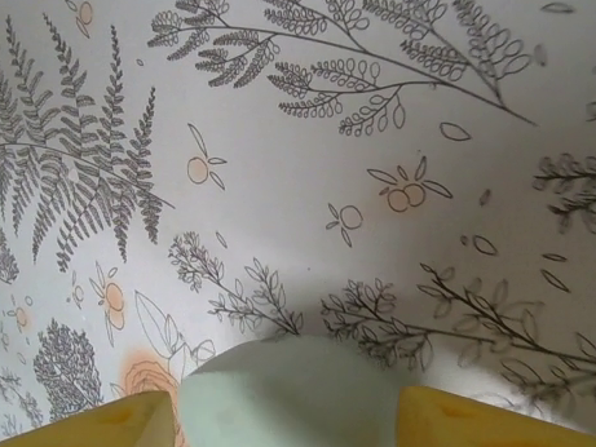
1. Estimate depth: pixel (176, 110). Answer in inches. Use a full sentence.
The distance from the camera to pixel (176, 110) is 5.9 in.
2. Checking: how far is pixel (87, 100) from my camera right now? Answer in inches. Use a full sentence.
From the lens, pixel (87, 100) is about 6.9 in away.
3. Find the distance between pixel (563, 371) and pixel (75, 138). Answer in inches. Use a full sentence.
Pixel (563, 371) and pixel (75, 138) are 6.6 in apart.
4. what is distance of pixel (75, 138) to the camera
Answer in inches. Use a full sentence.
The distance between the lens and pixel (75, 138) is 7.2 in.
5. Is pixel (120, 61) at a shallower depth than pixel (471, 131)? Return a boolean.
false
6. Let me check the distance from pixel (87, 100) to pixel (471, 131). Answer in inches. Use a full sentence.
The direct distance between pixel (87, 100) and pixel (471, 131) works out to 5.3 in.
